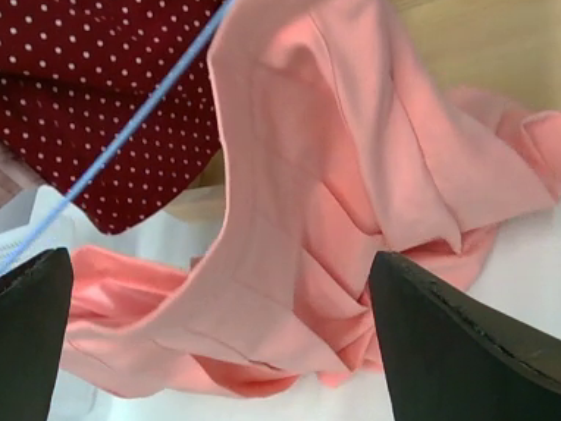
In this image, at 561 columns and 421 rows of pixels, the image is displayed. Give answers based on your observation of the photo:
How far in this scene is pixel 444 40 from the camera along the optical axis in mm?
635

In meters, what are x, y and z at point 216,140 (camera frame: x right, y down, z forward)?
(-0.053, -0.065, 0.482)

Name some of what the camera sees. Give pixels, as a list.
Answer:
- skirt (329, 189)
- hanger (147, 104)

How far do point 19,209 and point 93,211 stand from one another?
0.614 metres

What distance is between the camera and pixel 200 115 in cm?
46.7

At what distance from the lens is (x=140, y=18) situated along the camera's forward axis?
0.403 metres

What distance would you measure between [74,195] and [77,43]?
11.1cm

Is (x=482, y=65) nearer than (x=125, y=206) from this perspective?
No

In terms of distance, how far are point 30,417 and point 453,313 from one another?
0.091m

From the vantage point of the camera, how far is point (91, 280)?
356 mm

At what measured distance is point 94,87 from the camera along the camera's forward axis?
0.398 metres

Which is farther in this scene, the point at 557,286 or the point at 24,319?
the point at 557,286

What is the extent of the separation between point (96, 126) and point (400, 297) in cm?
33.9

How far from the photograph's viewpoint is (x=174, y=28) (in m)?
0.417

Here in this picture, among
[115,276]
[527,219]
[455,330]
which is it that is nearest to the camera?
[455,330]

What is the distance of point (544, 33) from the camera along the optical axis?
22.88 inches

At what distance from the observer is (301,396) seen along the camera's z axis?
0.522 m

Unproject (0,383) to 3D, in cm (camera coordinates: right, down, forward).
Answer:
(-5.3, 3.3, 9.9)
